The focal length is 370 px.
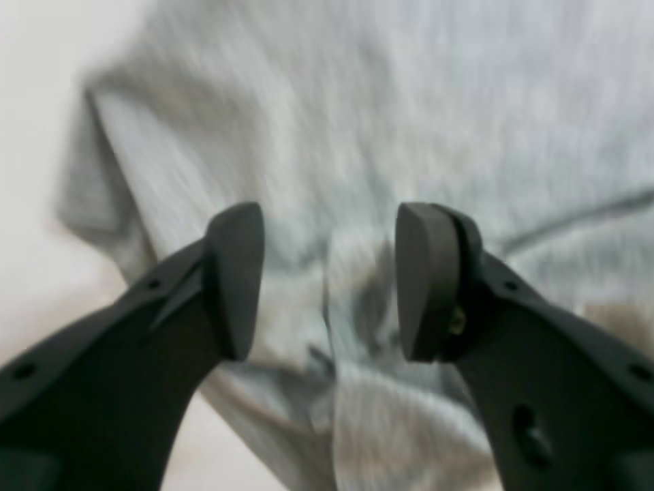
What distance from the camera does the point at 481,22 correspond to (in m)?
0.173

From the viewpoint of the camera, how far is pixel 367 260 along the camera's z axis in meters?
0.184

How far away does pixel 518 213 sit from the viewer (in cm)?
17.6

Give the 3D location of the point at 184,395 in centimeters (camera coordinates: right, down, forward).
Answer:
(-3.2, 3.4, 8.5)

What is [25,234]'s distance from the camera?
0.220 metres

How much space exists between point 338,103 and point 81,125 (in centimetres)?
14.6

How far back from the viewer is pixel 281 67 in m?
0.187

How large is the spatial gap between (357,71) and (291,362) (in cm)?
14.9

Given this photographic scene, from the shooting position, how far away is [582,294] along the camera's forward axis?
17.6 cm

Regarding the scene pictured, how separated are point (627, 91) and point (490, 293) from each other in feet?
0.535

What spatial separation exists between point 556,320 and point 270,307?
0.480ft

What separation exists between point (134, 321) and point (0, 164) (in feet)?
0.739

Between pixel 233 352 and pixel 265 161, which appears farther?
pixel 265 161

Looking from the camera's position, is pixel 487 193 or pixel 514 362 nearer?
pixel 514 362

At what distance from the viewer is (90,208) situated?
21.3 cm

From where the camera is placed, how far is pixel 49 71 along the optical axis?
8.38 inches

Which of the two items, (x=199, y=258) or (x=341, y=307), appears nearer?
(x=199, y=258)

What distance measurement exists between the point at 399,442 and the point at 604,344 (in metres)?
0.156

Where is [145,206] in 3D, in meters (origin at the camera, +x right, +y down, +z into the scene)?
(-0.098, -0.021, 0.204)

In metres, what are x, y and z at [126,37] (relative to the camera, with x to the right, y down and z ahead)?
(-0.109, -0.113, 0.205)

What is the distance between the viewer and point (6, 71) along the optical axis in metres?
0.218
